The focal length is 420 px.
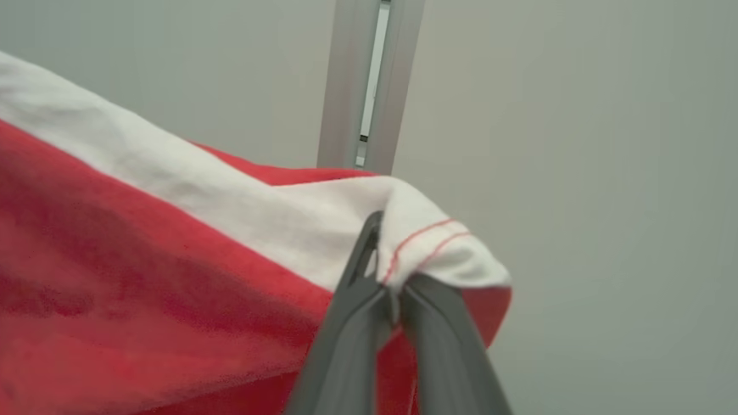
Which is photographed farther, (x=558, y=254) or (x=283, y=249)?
(x=558, y=254)

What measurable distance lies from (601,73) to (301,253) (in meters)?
0.305

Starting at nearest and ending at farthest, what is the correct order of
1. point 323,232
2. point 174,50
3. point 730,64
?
point 323,232
point 730,64
point 174,50

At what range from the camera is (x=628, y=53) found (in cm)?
30.9

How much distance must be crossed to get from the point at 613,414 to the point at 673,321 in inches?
4.68

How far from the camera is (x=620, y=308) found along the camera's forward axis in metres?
0.378

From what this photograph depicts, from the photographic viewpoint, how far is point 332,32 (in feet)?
1.213

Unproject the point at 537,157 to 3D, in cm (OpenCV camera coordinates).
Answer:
(14.8, -4.3, 35.9)

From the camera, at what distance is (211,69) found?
42.2 centimetres

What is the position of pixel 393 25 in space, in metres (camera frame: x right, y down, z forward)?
(0.022, -0.158, 0.357)

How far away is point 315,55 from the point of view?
38.3 cm

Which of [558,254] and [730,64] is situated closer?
[730,64]

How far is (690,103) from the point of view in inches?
12.05

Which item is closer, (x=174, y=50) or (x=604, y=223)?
(x=604, y=223)

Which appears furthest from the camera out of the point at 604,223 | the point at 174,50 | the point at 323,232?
the point at 174,50

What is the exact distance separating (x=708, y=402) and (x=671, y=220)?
0.186 m

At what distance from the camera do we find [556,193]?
364mm

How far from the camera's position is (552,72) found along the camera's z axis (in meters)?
0.332

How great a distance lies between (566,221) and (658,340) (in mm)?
141

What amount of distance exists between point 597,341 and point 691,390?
95mm

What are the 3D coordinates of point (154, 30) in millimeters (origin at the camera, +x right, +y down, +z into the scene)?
(-220, -183, 426)

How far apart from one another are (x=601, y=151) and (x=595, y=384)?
0.234 meters

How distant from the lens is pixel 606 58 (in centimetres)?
31.5
